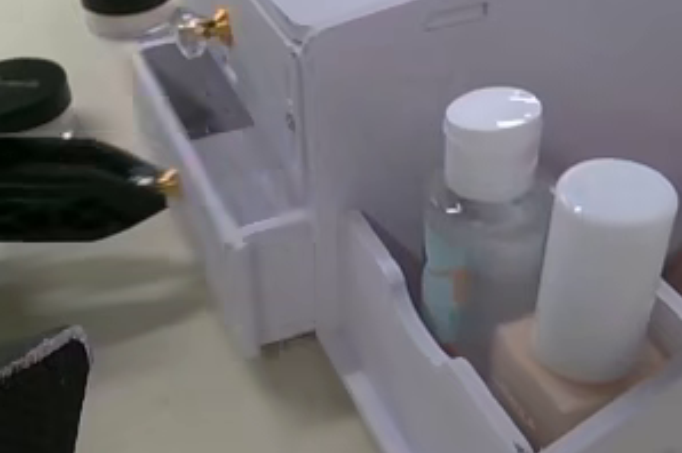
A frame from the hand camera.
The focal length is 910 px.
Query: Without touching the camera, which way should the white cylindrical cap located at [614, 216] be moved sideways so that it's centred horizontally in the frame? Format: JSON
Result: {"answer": "left"}
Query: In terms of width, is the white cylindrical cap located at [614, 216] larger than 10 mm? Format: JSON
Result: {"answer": true}
